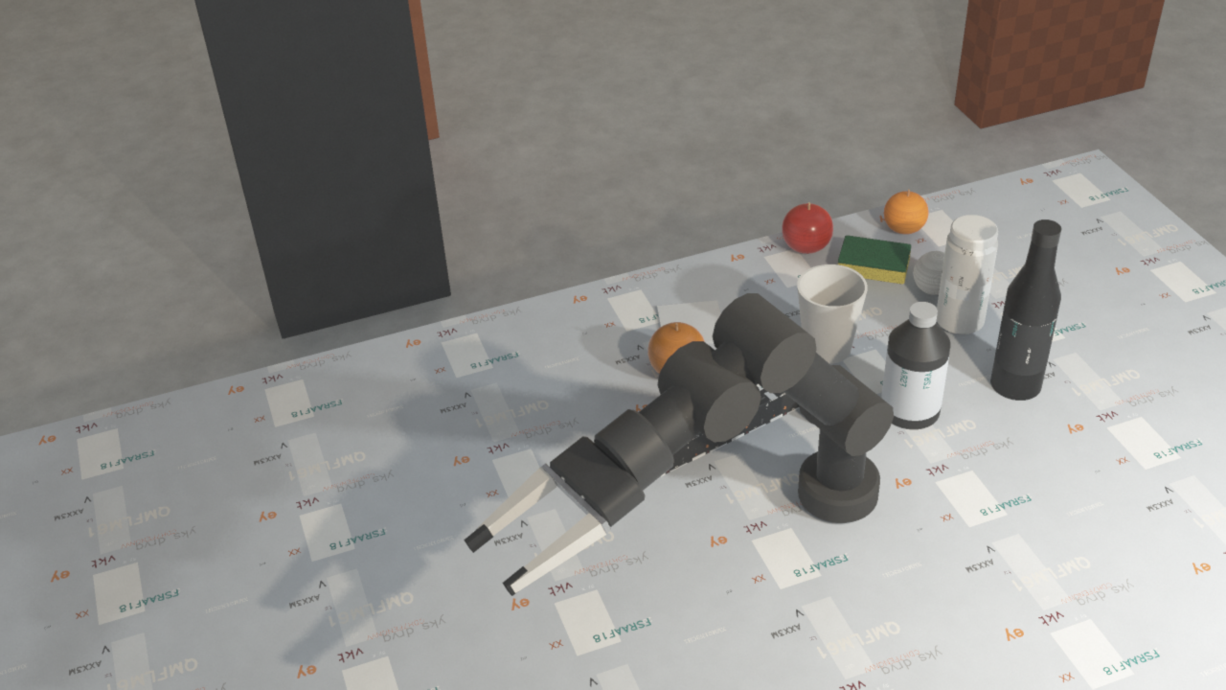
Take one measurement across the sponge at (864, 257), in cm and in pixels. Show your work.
Physical size ≈ 8.9 cm
Endpoints: (840, 254), (908, 264)
Apparent size = √((908 - 840)² + (264 - 254)²) = 69 px
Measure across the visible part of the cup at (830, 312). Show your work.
Physical size ≈ 7.3 cm
Endpoints: (799, 304), (858, 320)
Apparent size = √((858 - 799)² + (320 - 304)²) = 61 px
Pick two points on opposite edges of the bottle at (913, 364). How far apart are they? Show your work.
Physical size ≈ 6.7 cm
Endpoints: (886, 361), (946, 369)
Apparent size = √((946 - 886)² + (369 - 361)²) = 61 px
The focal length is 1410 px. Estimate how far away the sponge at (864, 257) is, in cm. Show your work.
Depth = focal length · physical size / apparent size = 1410 · 8.9 / 69 = 181.9 cm
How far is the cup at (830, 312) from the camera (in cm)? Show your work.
Depth = focal length · physical size / apparent size = 1410 · 7.3 / 61 = 168.7 cm
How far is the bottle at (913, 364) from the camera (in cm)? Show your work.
Depth = focal length · physical size / apparent size = 1410 · 6.7 / 61 = 154.9 cm
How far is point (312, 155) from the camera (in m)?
2.744
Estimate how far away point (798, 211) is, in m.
1.867
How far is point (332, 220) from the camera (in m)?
2.851
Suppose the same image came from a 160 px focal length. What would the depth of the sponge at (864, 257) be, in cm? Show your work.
Depth = focal length · physical size / apparent size = 160 · 8.9 / 69 = 20.6 cm
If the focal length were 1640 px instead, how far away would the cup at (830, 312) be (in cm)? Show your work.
Depth = focal length · physical size / apparent size = 1640 · 7.3 / 61 = 196.3 cm
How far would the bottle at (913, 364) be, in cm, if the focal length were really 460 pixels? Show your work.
Depth = focal length · physical size / apparent size = 460 · 6.7 / 61 = 50.5 cm
